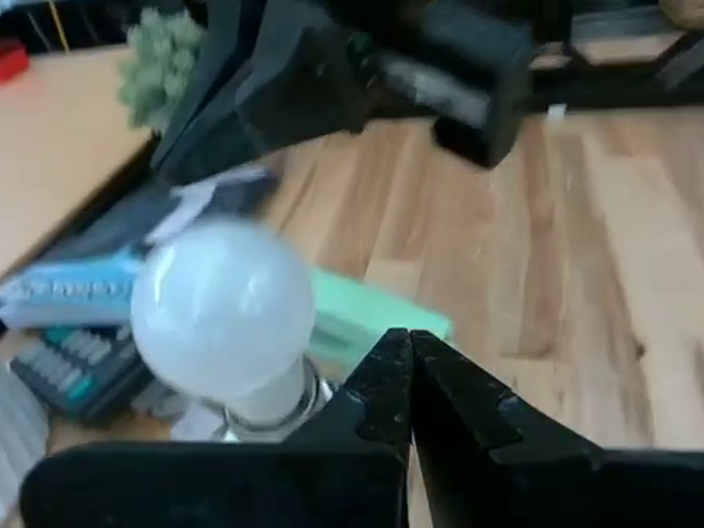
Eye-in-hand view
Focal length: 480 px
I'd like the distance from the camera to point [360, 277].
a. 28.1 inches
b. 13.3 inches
b
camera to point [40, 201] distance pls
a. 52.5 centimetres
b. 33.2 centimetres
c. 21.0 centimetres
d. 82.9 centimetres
a
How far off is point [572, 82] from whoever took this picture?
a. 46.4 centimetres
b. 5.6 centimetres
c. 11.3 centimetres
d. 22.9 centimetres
a
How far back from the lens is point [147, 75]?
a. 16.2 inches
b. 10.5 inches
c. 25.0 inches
a
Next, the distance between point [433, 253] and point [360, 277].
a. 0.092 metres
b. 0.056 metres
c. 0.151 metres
b
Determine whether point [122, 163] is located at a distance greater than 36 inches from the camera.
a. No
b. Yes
a
